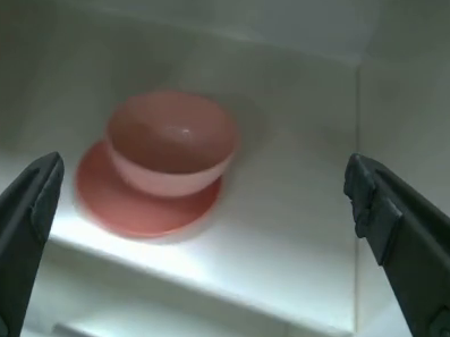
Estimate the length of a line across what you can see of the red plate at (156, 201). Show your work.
Physical size ≈ 14.9 cm
Edges: (76, 178), (203, 216)
Apparent size = √((203 - 76)² + (216 - 178)²) = 133 px
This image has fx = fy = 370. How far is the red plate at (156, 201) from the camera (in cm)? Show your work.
Depth = focal length · physical size / apparent size = 370 · 14.9 / 133 = 41.5 cm
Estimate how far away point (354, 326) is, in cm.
33.2
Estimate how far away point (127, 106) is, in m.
0.407
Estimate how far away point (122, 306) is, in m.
0.618
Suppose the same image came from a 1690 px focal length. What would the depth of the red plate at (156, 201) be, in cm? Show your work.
Depth = focal length · physical size / apparent size = 1690 · 14.9 / 133 = 189.3 cm
